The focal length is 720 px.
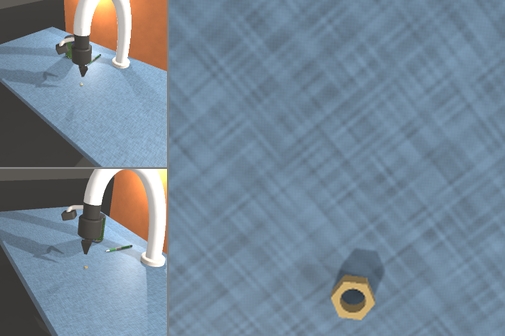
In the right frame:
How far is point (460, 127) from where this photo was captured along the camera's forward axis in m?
0.171

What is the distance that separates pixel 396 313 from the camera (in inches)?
7.13

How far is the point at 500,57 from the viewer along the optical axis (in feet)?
0.549

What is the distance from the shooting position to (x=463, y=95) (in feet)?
0.556

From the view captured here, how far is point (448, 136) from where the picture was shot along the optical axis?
0.171 m
